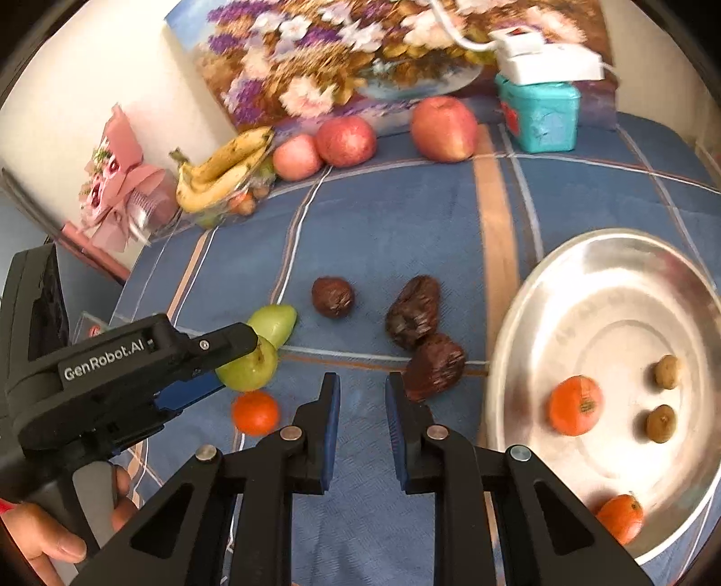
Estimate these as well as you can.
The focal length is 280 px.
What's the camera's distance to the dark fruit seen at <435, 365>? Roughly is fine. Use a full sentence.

The range from the camera to the dark fruit seen at <435, 365> is 16 cm.

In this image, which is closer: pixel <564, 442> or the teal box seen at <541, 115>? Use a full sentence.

Between the teal box seen at <541, 115> and pixel <564, 442>, the nearer to the camera turns out to be pixel <564, 442>.

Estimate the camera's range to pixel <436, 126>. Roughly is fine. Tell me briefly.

The distance from the camera to pixel <436, 126> is 22 cm.

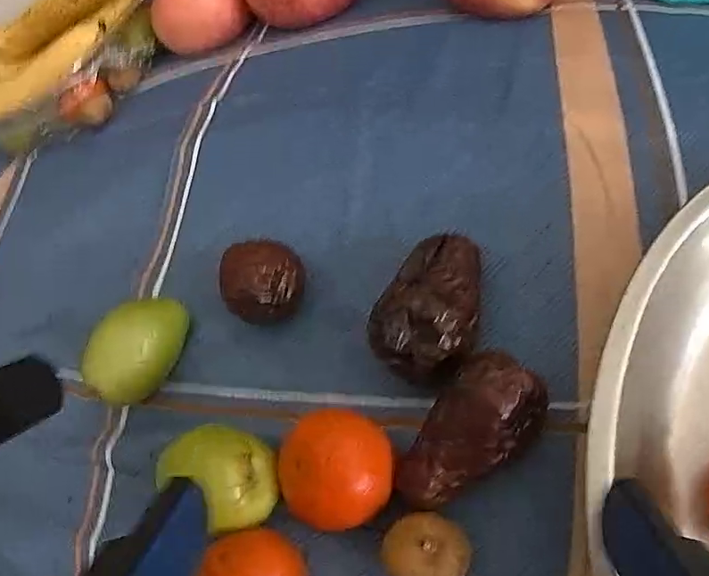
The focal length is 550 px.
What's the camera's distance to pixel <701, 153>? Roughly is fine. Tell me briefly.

The range from the camera to pixel <701, 153> is 18 cm.

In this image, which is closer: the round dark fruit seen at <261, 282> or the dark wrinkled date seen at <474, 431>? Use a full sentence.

Between the dark wrinkled date seen at <474, 431> and the round dark fruit seen at <261, 282>, the nearer to the camera turns out to be the dark wrinkled date.

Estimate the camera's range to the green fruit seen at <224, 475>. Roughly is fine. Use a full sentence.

The distance from the camera to the green fruit seen at <224, 475> is 16 cm.

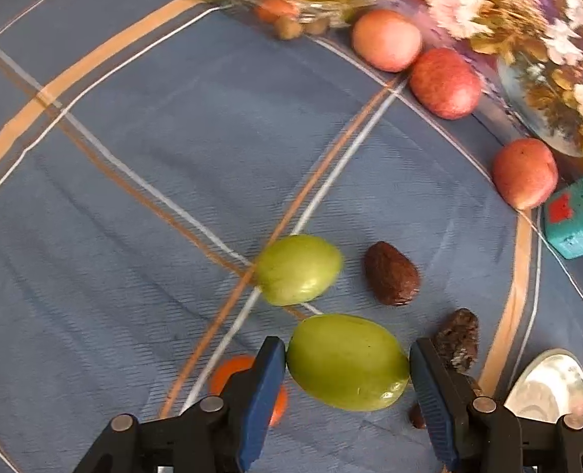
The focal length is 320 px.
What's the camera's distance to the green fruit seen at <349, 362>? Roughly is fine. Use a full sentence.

The range from the camera to the green fruit seen at <349, 362> is 10 cm.

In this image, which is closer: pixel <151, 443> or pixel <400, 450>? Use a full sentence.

Between pixel <400, 450> and pixel <151, 443>, the nearer to the camera turns out to be pixel <151, 443>.

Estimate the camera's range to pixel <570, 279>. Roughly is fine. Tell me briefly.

The distance from the camera to pixel <570, 279> is 29 cm.

